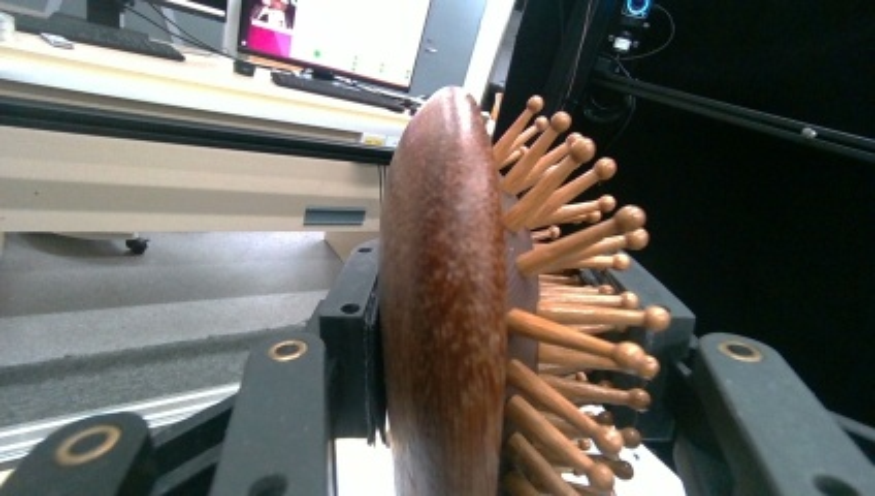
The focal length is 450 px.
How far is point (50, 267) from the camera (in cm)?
142.4
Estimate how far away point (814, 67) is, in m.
0.93
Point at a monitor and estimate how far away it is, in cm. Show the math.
Position in the image: (351, 38)
Endpoints: (238, 45), (419, 45)
Apparent span = 419 - 238 = 181 px
Real span ≈ 62.6 cm
Depth = focal length × real span / apparent span = 450 × 62.6 / 181 = 155.6 cm
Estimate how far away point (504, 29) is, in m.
4.93
